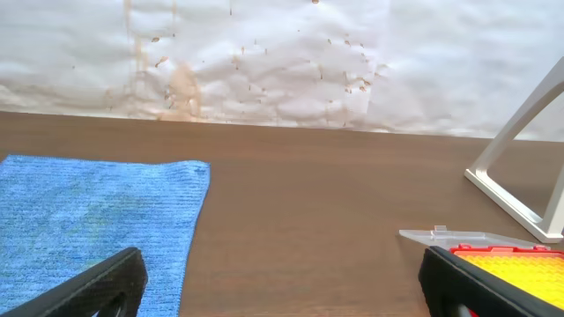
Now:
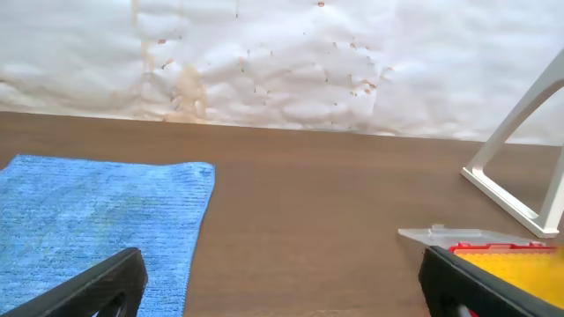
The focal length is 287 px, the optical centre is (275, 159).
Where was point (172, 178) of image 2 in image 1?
[166, 177]
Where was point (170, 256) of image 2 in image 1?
[165, 255]
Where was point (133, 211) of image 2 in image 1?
[127, 211]
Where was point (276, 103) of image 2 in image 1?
[271, 101]
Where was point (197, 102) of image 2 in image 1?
[192, 100]
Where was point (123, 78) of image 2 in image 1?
[116, 77]
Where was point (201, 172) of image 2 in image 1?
[196, 170]
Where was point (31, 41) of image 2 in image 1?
[21, 40]
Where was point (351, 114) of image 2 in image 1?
[346, 111]
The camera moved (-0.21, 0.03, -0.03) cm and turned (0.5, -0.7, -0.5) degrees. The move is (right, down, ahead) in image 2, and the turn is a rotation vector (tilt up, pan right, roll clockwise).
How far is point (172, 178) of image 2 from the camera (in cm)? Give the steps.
Same point in image 1: (166, 177)
Lens distortion: small
Without the rotation = (166, 177) rotated by (-0.5, 0.7, 0.5) degrees = (170, 178)
Shift in x = 170 − 172 = -2 px, too small to triangulate
Depth ≈ 41.9 cm
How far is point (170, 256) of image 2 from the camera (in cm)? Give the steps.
Same point in image 1: (165, 255)
Lens distortion: small
Without the rotation = (165, 255) rotated by (-0.5, 0.7, 0.5) degrees = (168, 256)
Shift in x = 168 − 170 = -2 px, too small to triangulate
Depth ≈ 30.2 cm
